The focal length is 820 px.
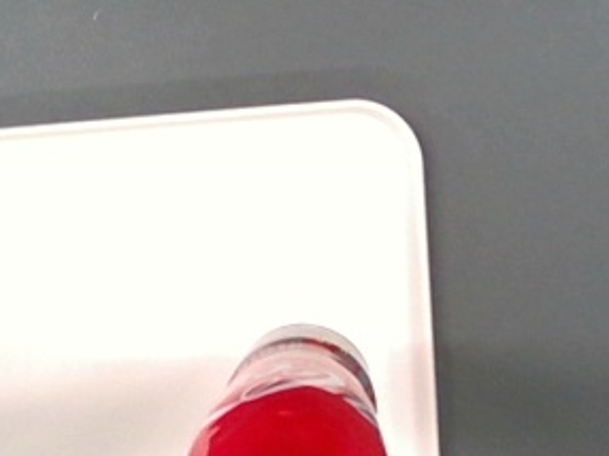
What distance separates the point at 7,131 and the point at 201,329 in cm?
14.6

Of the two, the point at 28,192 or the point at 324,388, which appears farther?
the point at 28,192

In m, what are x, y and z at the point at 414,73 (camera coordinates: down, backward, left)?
(-0.079, -0.433, -0.057)

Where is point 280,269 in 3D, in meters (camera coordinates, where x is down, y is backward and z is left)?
(0.023, -0.439, 0.013)

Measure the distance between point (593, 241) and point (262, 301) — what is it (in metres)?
0.18

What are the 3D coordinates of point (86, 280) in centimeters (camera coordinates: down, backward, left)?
(2.9, -44.3, 11.8)

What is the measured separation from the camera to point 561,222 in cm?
43.7

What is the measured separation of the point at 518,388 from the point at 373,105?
17.2 centimetres

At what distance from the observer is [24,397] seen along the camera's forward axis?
0.45 m

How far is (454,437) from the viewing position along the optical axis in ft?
1.47

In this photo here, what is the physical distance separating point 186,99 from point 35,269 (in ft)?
0.40

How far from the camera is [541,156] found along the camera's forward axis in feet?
1.43

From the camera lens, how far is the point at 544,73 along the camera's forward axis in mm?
432

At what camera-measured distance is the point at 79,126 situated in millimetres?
438

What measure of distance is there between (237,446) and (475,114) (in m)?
0.30

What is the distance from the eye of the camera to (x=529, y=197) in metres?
0.44

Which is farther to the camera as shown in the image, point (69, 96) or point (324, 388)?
point (69, 96)

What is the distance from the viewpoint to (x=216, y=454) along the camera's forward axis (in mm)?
179

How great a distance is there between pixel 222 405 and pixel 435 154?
26.6cm

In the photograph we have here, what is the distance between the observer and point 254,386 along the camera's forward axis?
0.678 ft
